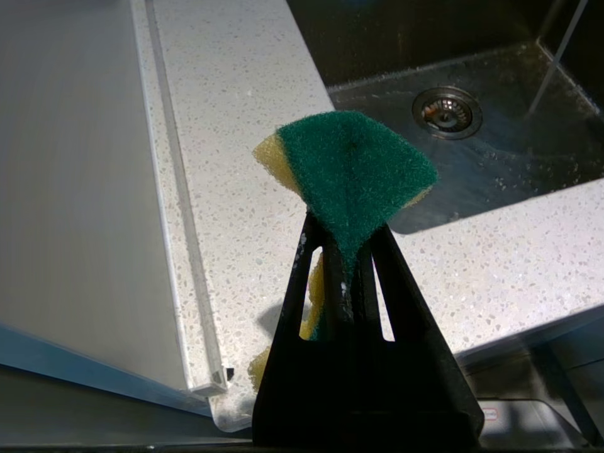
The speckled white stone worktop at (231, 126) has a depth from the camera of 0.355 meters.
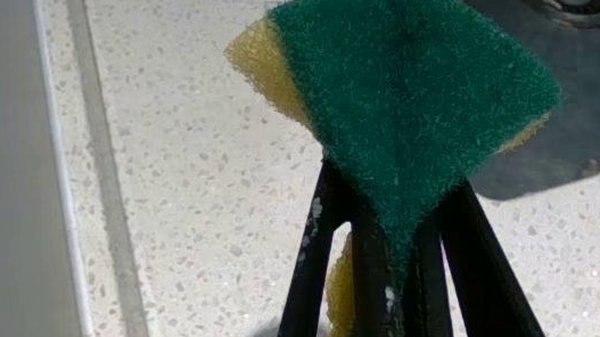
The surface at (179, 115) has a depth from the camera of 0.330 meters.
